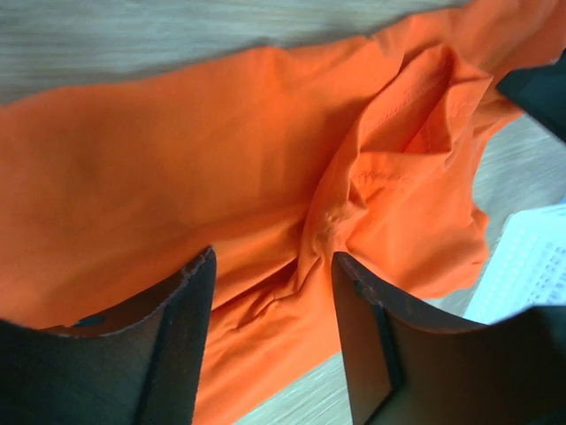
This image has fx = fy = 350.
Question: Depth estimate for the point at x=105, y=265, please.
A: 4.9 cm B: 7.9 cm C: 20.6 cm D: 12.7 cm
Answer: D

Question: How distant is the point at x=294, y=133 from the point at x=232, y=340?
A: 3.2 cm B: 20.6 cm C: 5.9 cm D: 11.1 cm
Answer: D

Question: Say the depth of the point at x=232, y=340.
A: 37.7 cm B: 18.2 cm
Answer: B

